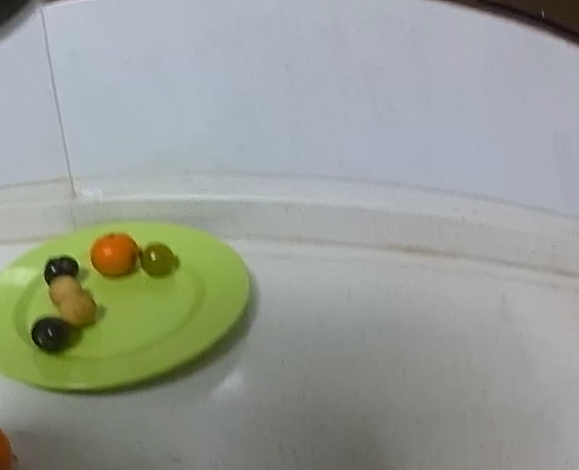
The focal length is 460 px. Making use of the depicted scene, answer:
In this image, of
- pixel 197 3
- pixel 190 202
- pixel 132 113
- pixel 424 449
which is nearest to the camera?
pixel 424 449

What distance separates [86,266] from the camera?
384mm

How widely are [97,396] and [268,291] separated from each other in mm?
166

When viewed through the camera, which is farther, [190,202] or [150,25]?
[190,202]

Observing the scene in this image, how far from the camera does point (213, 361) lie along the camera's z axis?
29.8cm

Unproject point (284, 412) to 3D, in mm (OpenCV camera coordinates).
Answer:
(-1, 106, 263)

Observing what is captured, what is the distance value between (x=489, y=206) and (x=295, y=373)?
0.946 feet

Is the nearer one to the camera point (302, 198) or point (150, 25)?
point (150, 25)

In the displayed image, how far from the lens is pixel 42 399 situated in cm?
25.1

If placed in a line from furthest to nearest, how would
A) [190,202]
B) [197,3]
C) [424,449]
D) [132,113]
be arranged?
[190,202] > [132,113] > [197,3] > [424,449]

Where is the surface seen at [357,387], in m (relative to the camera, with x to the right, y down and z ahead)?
(0.047, 0.096, 0.289)

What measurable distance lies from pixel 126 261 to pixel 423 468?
0.28m

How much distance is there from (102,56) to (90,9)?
0.05 m

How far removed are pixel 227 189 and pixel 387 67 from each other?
0.19 m

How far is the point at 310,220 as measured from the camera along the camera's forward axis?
0.45 metres

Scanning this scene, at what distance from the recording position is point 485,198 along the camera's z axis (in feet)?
1.48

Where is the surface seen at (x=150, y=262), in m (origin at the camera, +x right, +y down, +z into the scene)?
(-0.114, 0.021, 0.368)

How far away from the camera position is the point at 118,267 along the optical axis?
0.36 metres

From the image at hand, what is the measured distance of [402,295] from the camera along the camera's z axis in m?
0.39

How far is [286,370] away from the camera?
0.30 meters

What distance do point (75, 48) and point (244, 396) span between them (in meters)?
0.34

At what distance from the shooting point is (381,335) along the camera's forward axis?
33.9cm

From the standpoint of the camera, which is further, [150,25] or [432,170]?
[432,170]
